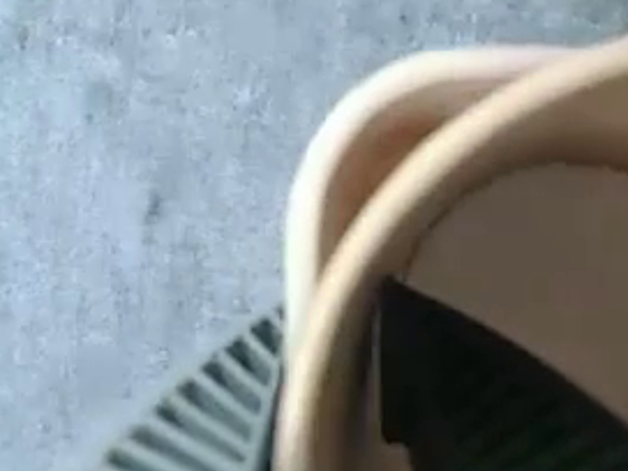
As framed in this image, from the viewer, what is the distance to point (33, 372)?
29.2cm

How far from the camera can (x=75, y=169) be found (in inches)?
11.24

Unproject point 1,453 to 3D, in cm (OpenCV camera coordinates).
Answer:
(-8.1, 5.6, 29.6)

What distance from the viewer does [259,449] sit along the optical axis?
0.340ft

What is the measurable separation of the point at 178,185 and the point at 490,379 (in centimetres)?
17.9

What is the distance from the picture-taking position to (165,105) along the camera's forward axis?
0.279 metres

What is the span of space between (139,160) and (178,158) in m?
0.011

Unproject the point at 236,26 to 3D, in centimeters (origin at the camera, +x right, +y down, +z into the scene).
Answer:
(-2.0, -5.4, 27.3)

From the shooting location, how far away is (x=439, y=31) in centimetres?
25.9

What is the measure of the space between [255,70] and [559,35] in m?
0.079

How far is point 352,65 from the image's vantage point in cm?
26.6

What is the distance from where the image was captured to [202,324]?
0.278m

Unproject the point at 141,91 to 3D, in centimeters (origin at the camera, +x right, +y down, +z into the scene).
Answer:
(-4.5, -3.8, 28.0)

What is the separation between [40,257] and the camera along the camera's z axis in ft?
0.947

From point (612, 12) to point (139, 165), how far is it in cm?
12.9

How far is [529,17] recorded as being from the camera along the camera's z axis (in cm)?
25.3
